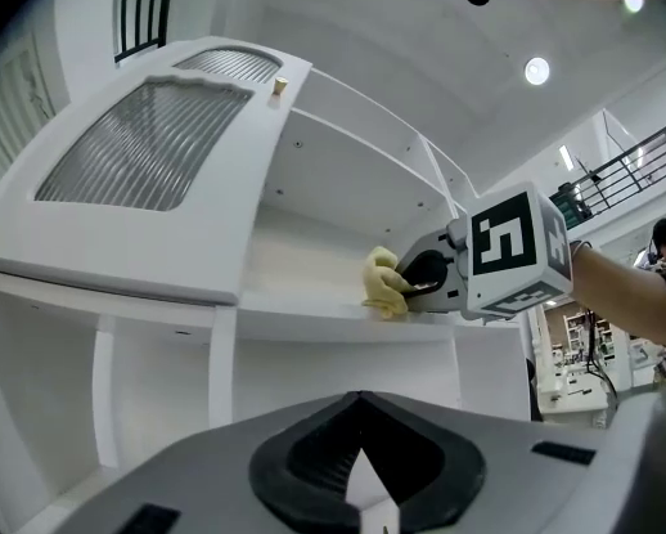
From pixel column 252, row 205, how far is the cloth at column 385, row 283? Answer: About 15.3 cm, straight-line.
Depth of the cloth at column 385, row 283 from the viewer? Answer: Maybe 20.9 cm.
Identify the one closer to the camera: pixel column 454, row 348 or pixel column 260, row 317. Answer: Pixel column 260, row 317, it seems.
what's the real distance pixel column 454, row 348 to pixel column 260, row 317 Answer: Close to 70.9 cm.
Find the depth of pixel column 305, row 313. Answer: Roughly 16.0 cm from the viewpoint.
